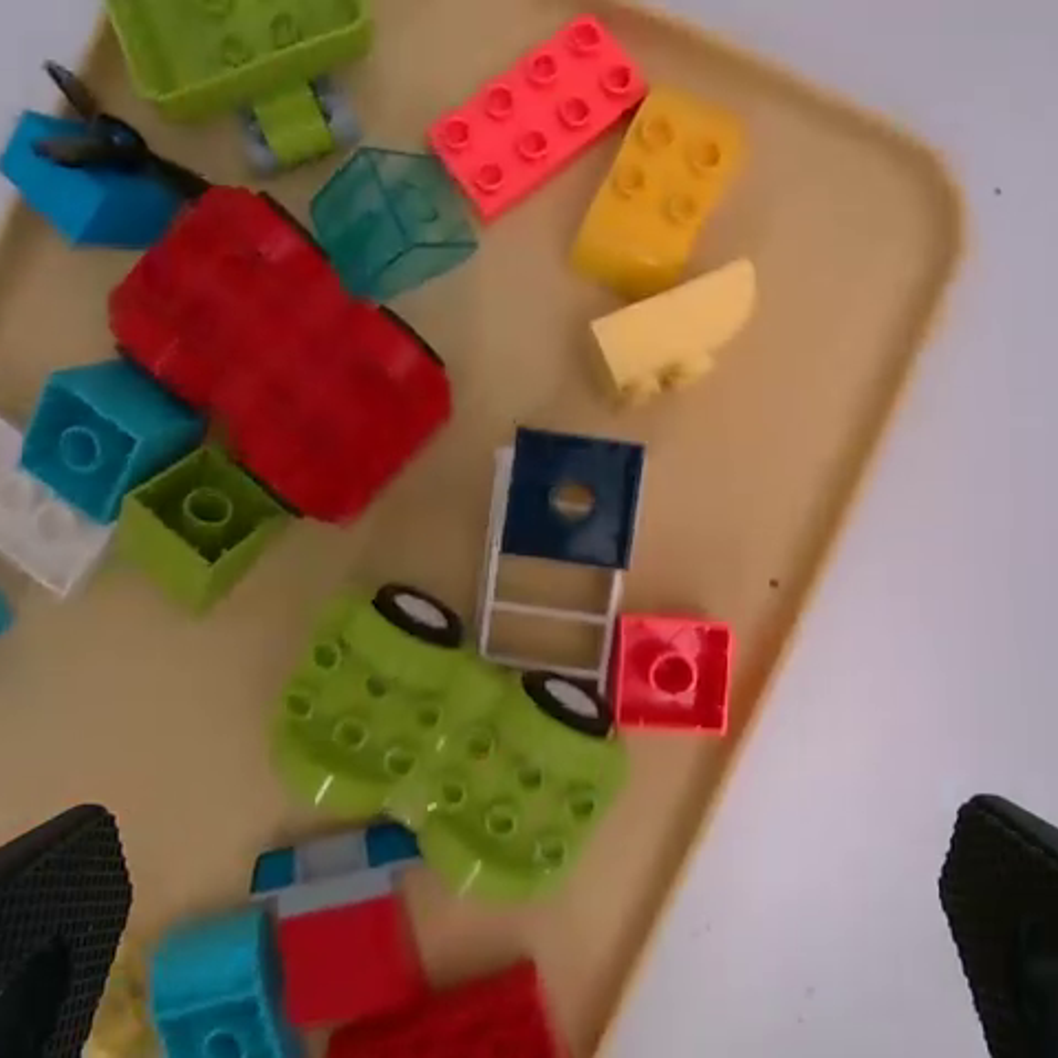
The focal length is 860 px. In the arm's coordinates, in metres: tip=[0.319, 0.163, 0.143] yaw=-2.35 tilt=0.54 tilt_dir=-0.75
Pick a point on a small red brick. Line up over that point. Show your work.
Small red brick: pixel (675, 675)
Going straight down, the gripper lands at: (545, 711)
Error right in the picture ~ 0.037 m
Error up in the picture ~ 0.008 m
Picture right, in the arm's axes = (cos(yaw), sin(yaw)) = (cos(-2.35), sin(-2.35)) = (-0.703, -0.711)
Picture up, in the arm's axes = (-sin(yaw), cos(yaw)) = (0.711, -0.703)
Move = error right * picture right + error up * picture up = 0.037 * (-0.703, -0.711) + 0.008 * (0.711, -0.703) = (-0.020, -0.032) m
Goal = tip + move = (0.319, 0.163) + (-0.020, -0.032) = (0.299, 0.131) m
Length of the move = sqrt((-0.020)**2 + (-0.032)**2) = 0.038 m
Lined up before the move (within 0.02 m)? 0.038 >= 0.02, so no
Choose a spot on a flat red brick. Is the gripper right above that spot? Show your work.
Flat red brick: pixel (538, 117)
Going straight down, the gripper lands at: (545, 711)
Error right in the picture ~ -0.002 m
Error up in the picture ~ 0.173 m
Picture right, in the arm's axes = (cos(yaw), sin(yaw)) = (cos(-2.35), sin(-2.35)) = (-0.703, -0.711)
Picture up, in the arm's axes = (-sin(yaw), cos(yaw)) = (0.711, -0.703)
Move = error right * picture right + error up * picture up = -0.002 * (-0.703, -0.711) + 0.173 * (0.711, -0.703) = (0.124, -0.120) m
Goal = tip + move = (0.319, 0.163) + (0.124, -0.120) = (0.443, 0.043) m
Length of the move = sqrt(0.124**2 + (-0.120)**2) = 0.173 m
Lined up (within 0.02 m)? 0.173 >= 0.02, so no
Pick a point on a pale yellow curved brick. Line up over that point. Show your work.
Pale yellow curved brick: pixel (675, 329)
Going straight down, the gripper lands at: (545, 711)
Error right in the picture ~ 0.036 m
Error up in the picture ~ 0.104 m
Picture right, in the arm's axes = (cos(yaw), sin(yaw)) = (cos(-2.35), sin(-2.35)) = (-0.703, -0.711)
Picture up, in the arm's axes = (-sin(yaw), cos(yaw)) = (0.711, -0.703)
Move = error right * picture right + error up * picture up = 0.036 * (-0.703, -0.711) + 0.104 * (0.711, -0.703) = (0.049, -0.099) m
Goal = tip + move = (0.319, 0.163) + (0.049, -0.099) = (0.368, 0.064) m
Length of the move = sqrt(0.049**2 + (-0.099)**2) = 0.110 m
Lined up before the move (within 0.02 m)? 0.110 >= 0.02, so no
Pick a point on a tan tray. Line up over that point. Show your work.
Tan tray: pixel (887, 351)
Going straight down, the gripper lands at: (545, 711)
Error right in the picture ~ 0.105 m
Error up in the picture ~ 0.105 m
Picture right, in the arm's axes = (cos(yaw), sin(yaw)) = (cos(-2.35), sin(-2.35)) = (-0.703, -0.711)
Picture up, in the arm's axes = (-sin(yaw), cos(yaw)) = (0.711, -0.703)
Move = error right * picture right + error up * picture up = 0.105 * (-0.703, -0.711) + 0.105 * (0.711, -0.703) = (0.001, -0.148) m
Goal = tip + move = (0.319, 0.163) + (0.001, -0.148) = (0.320, 0.015) m
Length of the move = sqrt(0.001**2 + (-0.148)**2) = 0.148 m
Lined up before the move (within 0.02 m)? 0.148 >= 0.02, so no
